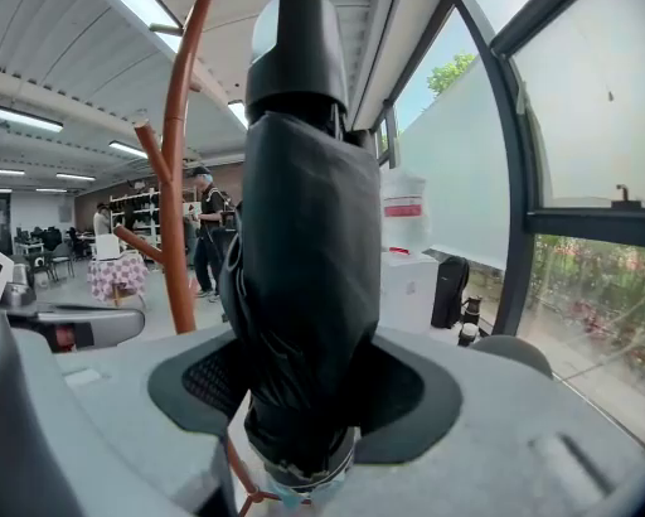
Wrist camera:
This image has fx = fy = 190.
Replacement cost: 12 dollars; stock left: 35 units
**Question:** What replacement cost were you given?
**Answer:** 12 dollars

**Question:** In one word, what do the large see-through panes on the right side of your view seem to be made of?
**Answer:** glass

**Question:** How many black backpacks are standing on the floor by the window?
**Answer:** just one

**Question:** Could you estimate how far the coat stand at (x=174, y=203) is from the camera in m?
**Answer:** 0.21 m

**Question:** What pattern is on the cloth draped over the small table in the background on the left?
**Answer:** a checked pattern

